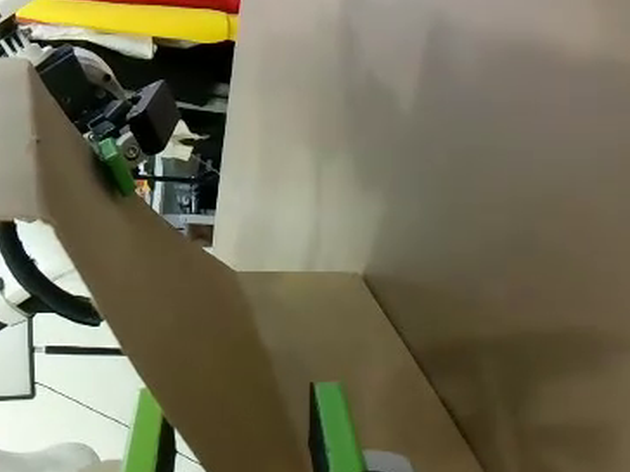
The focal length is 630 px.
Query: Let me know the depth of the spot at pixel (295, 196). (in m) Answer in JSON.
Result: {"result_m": 0.549}
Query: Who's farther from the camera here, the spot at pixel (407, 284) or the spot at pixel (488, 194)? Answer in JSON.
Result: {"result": "spot at pixel (407, 284)"}
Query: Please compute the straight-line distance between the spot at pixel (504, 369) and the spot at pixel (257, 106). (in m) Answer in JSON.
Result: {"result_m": 0.490}
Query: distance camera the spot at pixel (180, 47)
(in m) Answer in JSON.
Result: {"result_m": 1.705}
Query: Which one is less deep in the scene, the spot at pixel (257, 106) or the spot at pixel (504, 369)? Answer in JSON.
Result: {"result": "spot at pixel (504, 369)"}
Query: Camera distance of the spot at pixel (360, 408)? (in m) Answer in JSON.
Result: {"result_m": 0.290}
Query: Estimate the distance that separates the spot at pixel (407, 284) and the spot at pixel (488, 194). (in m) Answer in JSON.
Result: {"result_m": 0.091}
